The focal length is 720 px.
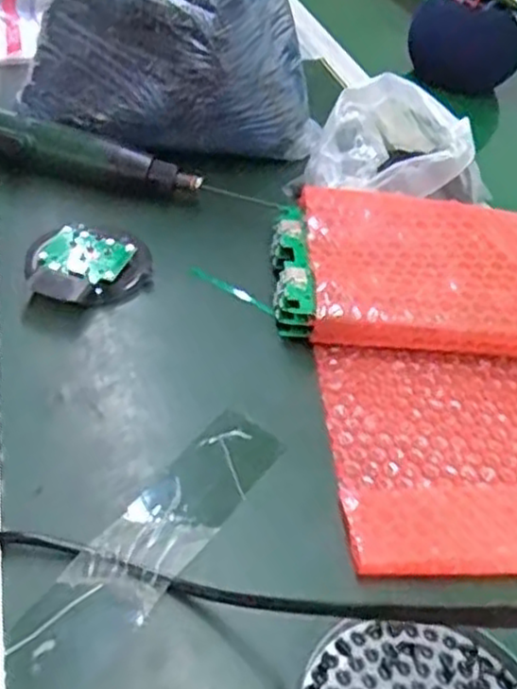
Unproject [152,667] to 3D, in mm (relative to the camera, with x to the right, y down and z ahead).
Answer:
(-48, 143, 339)

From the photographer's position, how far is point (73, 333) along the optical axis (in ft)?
1.594

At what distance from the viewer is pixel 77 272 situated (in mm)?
497

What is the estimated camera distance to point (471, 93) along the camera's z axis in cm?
89.2

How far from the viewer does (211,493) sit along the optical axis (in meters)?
0.409

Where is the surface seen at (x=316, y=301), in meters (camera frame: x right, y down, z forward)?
(0.038, -0.028, 0.479)

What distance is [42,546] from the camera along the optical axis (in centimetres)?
36.9

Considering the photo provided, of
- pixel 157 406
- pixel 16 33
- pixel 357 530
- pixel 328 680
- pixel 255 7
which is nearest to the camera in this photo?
pixel 328 680

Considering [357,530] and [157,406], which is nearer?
[357,530]

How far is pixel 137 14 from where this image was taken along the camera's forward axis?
567 millimetres

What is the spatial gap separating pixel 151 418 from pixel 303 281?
0.143 meters

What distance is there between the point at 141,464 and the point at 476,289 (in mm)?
260

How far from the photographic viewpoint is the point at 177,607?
360 millimetres

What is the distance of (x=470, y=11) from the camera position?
835 millimetres

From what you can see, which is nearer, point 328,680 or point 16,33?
point 328,680

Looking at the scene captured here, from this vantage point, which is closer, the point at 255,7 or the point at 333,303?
the point at 333,303

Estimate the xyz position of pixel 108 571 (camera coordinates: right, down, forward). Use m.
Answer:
(-0.074, 0.110, 0.364)

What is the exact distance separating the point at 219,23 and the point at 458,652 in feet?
1.508

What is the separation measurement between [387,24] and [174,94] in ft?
3.714

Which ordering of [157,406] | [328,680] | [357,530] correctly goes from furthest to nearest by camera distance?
1. [157,406]
2. [357,530]
3. [328,680]

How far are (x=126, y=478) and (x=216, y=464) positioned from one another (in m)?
0.052

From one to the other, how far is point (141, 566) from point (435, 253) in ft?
0.994

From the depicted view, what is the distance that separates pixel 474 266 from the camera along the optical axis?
1.724 ft
